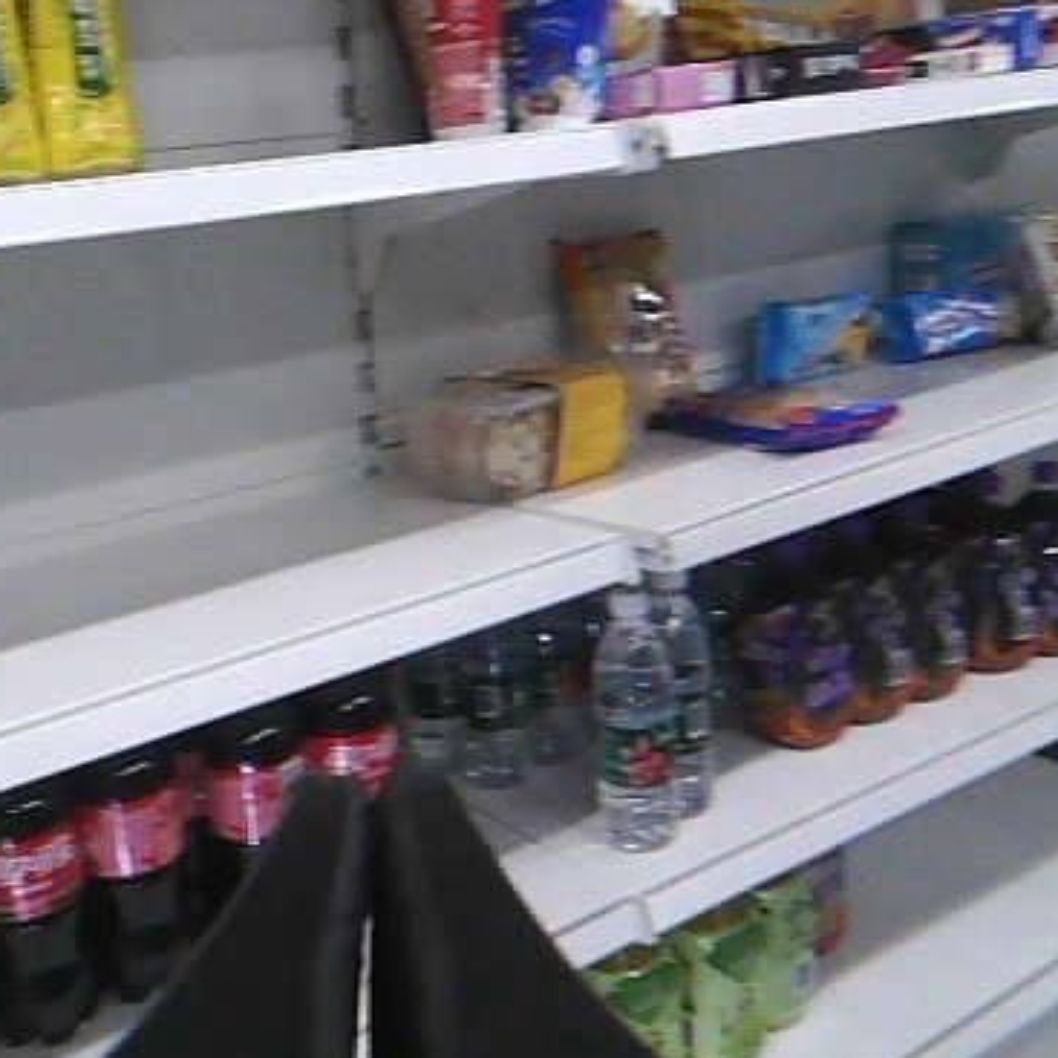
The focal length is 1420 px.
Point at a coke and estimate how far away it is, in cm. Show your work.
Position in the image: (128, 814)
Opposite edges: (89, 876), (178, 869)
Size in pixels = √((178 − 89)² + (876 − 869)²) = 89 px
Actual size ≈ 6.3 cm
Distance from the camera = focal length × actual size ÷ size in pixels = 1420 × 6.3 ÷ 89 = 100.5 cm
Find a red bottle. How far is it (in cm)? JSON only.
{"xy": [24, 872], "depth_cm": 96.9}
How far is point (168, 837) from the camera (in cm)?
102.7
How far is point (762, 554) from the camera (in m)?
1.370
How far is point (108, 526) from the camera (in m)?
1.179
